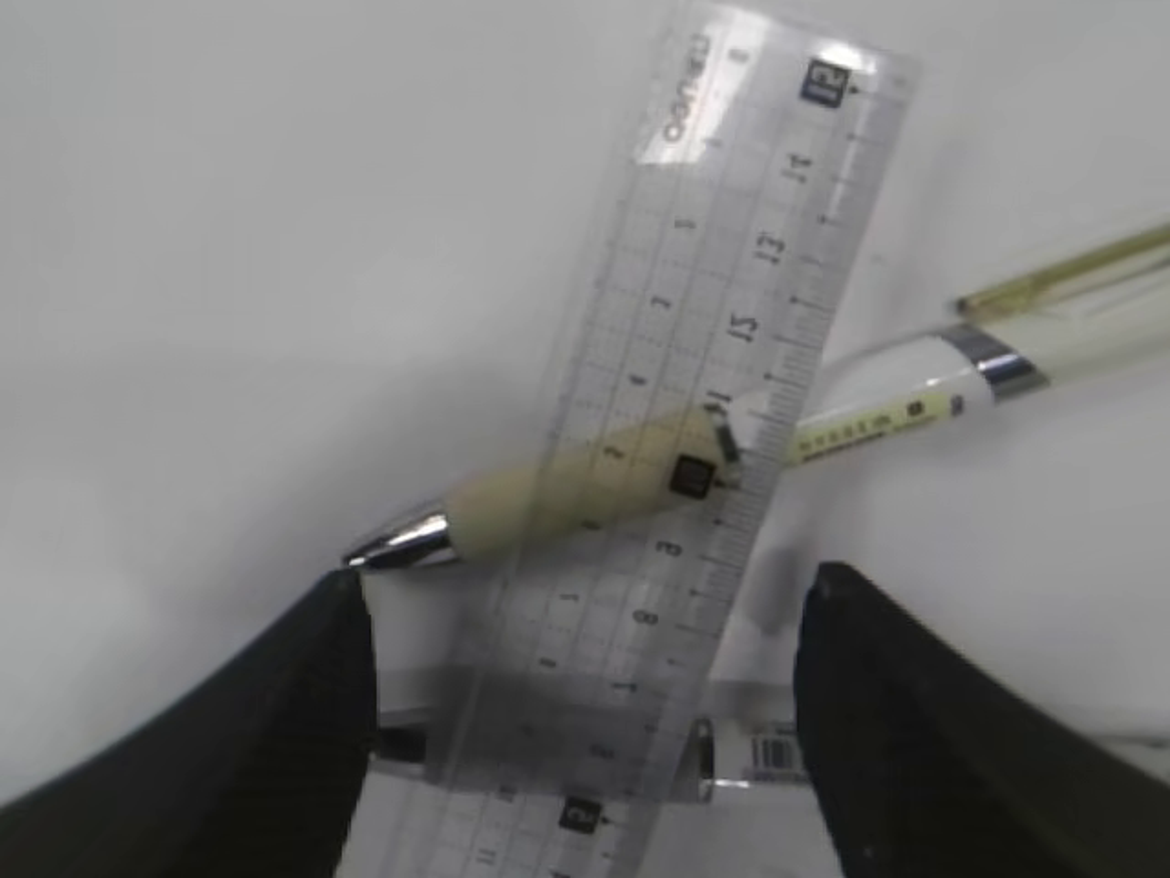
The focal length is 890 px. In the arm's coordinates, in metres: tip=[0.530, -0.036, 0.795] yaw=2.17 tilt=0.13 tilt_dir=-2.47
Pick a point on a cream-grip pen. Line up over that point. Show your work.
Cream-grip pen: pixel (726, 458)
Where the gripper would land: (580, 592)
Error right in the picture ≈ 0.019 m
Error up in the picture ≈ 0.020 m
Picture right, in the arm's axes = (cos(yaw), sin(yaw)) = (cos(2.17), sin(2.17)) = (-0.564, 0.826)
Picture up, in the arm's axes = (-sin(yaw), cos(yaw)) = (-0.826, -0.564)
Move = error right · picture right + error up · picture up = 0.019 · (-0.564, 0.826) + 0.020 · (-0.826, -0.564) = (-0.027, 0.004) m
Goal = tip + move = (0.530, -0.036) + (-0.027, 0.004) = (0.503, -0.032) m
Length of the move = √((-0.027)² + 0.004²) = 0.027 m
Lined up already (within 0.02 m)? 0.027 ≥ 0.02, so no
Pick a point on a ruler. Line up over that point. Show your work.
Ruler: pixel (704, 421)
Where the gripper would land: (580, 592)
Error right in the picture ≈ 0.016 m
Error up in the picture ≈ 0.025 m
Picture right, in the arm's axes = (cos(yaw), sin(yaw)) = (cos(2.17), sin(2.17)) = (-0.564, 0.826)
Picture up, in the arm's axes = (-sin(yaw), cos(yaw)) = (-0.826, -0.564)
Move = error right · picture right + error up · picture up = 0.016 · (-0.564, 0.826) + 0.025 · (-0.826, -0.564) = (-0.030, -0.001) m
Goal = tip + move = (0.530, -0.036) + (-0.030, -0.001) = (0.500, -0.037) m
Length of the move = √((-0.030)² + (-0.001)²) = 0.030 m
Lined up already (within 0.02 m)? 0.030 ≥ 0.02, so no
